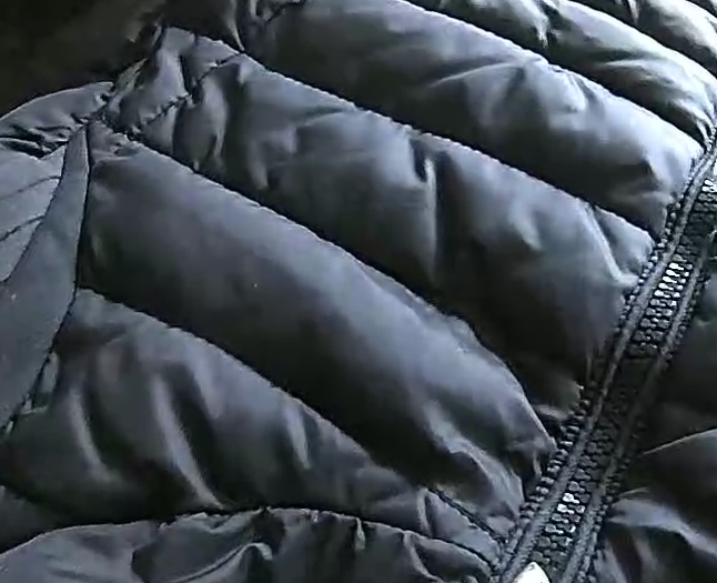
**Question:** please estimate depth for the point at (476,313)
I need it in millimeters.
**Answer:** 135 millimeters.

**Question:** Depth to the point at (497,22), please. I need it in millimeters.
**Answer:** I'd say 182 millimeters.

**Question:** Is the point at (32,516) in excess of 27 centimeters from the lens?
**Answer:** no

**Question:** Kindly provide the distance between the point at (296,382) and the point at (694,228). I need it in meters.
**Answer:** They're about 0.092 meters apart.

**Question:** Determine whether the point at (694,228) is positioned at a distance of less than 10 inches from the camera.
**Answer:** yes

